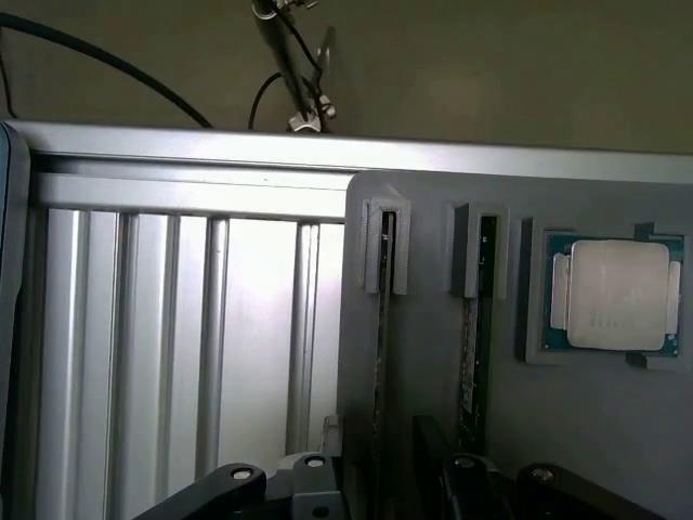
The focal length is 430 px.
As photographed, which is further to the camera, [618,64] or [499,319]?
[618,64]

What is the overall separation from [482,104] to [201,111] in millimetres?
671

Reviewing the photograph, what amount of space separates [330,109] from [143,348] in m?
0.546

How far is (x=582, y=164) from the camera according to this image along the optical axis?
18.0 centimetres

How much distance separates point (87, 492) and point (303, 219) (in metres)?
0.156

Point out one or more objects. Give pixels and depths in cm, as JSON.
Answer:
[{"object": "grey holder", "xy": [433, 217], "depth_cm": 17.6}, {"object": "processor chip", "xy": [615, 294], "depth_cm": 16.2}]

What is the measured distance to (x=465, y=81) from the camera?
3.334 ft

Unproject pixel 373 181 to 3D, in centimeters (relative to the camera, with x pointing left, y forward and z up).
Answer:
(-1.1, 17.8, 3.5)

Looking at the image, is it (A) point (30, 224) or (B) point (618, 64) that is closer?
(A) point (30, 224)

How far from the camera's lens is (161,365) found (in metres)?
0.189

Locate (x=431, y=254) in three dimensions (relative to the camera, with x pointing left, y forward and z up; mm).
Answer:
(-35, 175, 5)

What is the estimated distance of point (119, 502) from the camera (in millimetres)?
189

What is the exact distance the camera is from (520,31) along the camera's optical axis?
3.334 ft

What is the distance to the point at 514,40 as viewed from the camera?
1016 mm

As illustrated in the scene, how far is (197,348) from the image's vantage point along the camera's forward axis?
0.188 meters

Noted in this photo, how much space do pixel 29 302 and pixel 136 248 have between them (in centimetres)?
5.3

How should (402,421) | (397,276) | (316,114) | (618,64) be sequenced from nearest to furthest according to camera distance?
(397,276), (402,421), (316,114), (618,64)

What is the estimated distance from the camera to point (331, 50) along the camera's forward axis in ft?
3.345
